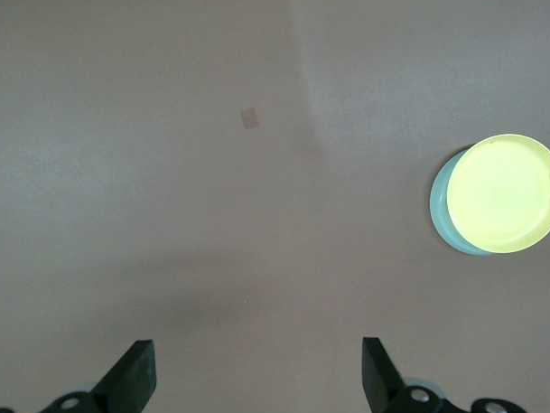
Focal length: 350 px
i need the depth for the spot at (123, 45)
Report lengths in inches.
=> approx. 22.1 inches
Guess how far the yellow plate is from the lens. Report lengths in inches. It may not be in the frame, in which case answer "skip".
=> approx. 21.5 inches
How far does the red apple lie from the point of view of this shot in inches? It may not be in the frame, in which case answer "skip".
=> skip
